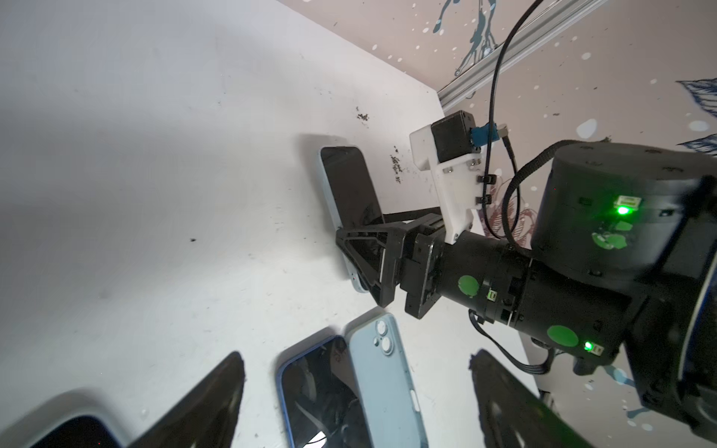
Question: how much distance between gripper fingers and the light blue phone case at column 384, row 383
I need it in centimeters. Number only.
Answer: 21.6

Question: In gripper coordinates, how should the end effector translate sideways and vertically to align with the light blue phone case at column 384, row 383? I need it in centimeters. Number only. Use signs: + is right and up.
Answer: (3.0, -18.5)

